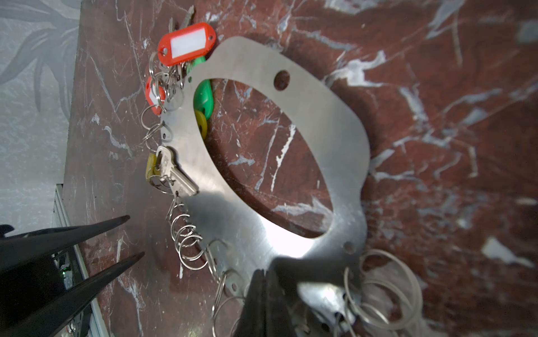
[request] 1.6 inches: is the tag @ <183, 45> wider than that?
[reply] no
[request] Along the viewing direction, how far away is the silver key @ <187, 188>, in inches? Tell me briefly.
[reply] The camera is separated from the silver key @ <187, 188> by 5.3 inches.
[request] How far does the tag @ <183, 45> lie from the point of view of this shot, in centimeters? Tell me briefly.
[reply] From the viewpoint of this photo, the tag @ <183, 45> is 13.7 centimeters away.
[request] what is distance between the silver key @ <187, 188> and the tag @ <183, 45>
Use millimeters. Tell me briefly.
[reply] The tag @ <183, 45> lies at a distance from the silver key @ <187, 188> of about 97 millimeters.
